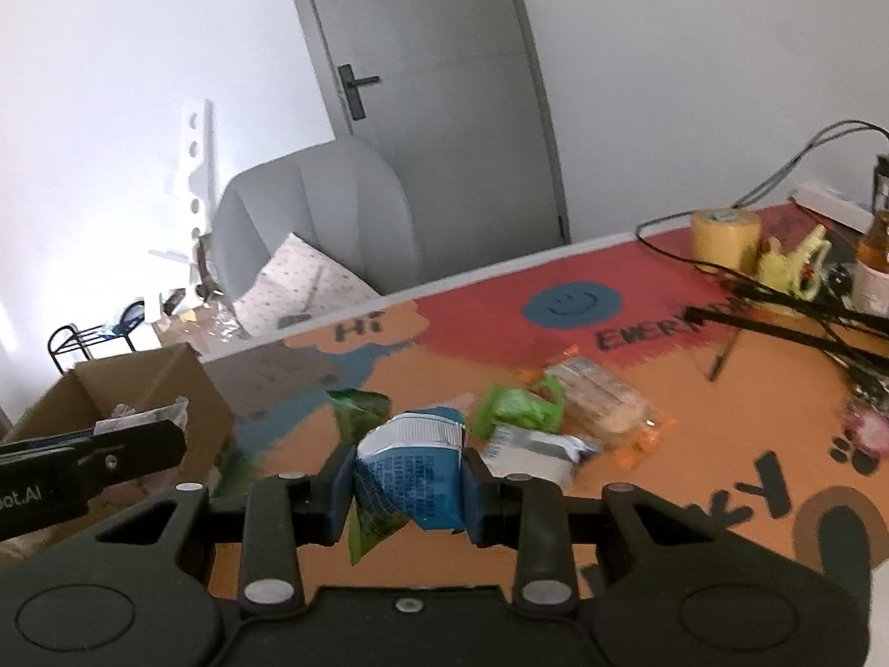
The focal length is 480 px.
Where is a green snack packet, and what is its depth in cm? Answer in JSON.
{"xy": [358, 411], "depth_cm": 30.6}
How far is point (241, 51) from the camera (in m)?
1.541
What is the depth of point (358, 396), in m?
0.313
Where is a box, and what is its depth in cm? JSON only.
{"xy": [158, 385], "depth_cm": 28.4}
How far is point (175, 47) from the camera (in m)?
1.486
